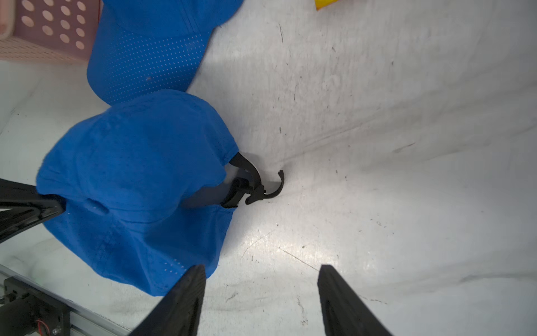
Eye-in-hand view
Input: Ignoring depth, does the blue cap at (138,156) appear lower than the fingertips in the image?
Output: No.
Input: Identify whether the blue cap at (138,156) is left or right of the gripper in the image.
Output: Left.
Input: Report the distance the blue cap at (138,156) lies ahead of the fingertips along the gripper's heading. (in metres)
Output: 0.044 metres.
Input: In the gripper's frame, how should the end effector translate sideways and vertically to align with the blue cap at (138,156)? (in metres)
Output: Left by 0.077 metres, up by 0.042 metres.
